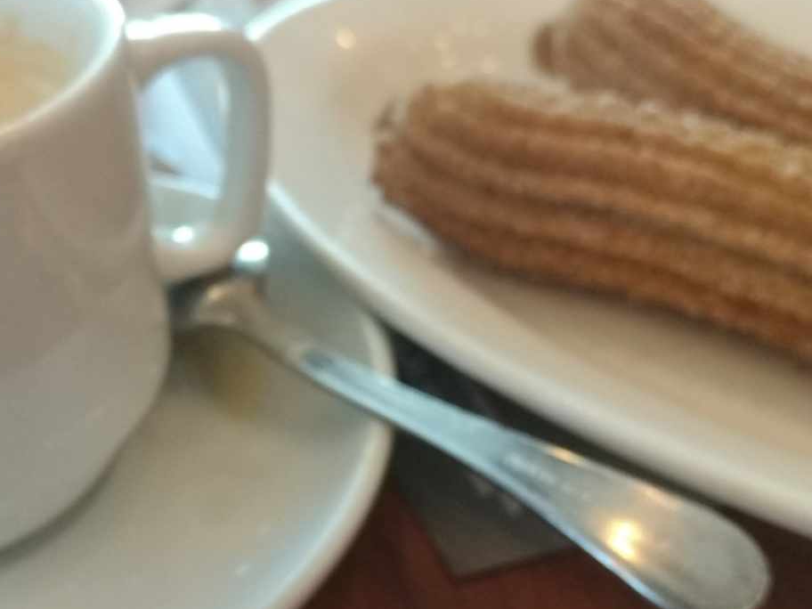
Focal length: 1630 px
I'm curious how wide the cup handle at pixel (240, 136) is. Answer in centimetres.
roughly 2.3 cm
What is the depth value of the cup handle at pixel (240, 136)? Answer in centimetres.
roughly 28.0 cm
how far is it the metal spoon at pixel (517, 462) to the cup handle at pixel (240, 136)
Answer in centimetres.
roughly 7.7 cm
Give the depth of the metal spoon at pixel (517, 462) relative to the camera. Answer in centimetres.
roughly 24.9 cm
